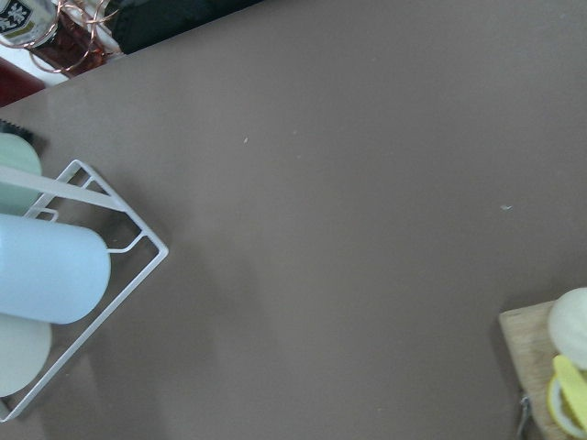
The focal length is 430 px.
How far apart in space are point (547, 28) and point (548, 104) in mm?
69

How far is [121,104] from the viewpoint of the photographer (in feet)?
1.393

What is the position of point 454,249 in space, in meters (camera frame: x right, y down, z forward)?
(0.133, 0.023, 0.354)

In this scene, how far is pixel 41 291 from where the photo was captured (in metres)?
0.277

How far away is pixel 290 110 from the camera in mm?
393

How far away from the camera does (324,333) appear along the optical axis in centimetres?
36.3

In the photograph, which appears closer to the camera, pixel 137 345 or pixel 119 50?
pixel 137 345

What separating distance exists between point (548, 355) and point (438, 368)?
0.080 m

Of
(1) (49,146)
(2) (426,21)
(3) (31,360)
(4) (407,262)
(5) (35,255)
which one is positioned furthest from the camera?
(1) (49,146)

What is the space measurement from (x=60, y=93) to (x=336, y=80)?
284 mm

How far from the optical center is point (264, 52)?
405 mm

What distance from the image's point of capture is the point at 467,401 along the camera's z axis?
0.337 m

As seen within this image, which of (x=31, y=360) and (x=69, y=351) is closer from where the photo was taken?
(x=31, y=360)

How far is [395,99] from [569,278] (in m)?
0.204

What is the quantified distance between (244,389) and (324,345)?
0.261 feet

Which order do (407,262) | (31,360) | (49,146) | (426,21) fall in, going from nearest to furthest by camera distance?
(31,360) → (407,262) → (426,21) → (49,146)

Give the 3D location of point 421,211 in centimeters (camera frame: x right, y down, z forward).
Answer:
(10.8, -1.0, 36.2)

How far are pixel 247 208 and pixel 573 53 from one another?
0.309m

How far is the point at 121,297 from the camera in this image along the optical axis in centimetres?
39.2

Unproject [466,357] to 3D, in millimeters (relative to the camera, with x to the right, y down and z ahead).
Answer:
(138, 108, 342)

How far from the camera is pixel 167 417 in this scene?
14.86 inches

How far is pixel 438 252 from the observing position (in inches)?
13.99

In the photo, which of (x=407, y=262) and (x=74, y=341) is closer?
(x=407, y=262)
